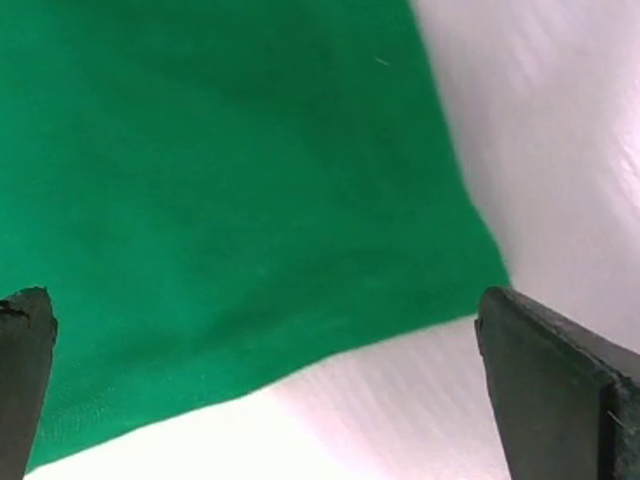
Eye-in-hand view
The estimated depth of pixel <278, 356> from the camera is 19.8 centimetres.
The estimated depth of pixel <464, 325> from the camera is 18.7 centimetres.
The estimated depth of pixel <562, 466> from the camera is 11.3 centimetres.
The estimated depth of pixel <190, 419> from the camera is 21.1 centimetres.
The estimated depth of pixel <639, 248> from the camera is 17.3 centimetres.
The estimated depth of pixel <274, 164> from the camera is 17.6 centimetres.
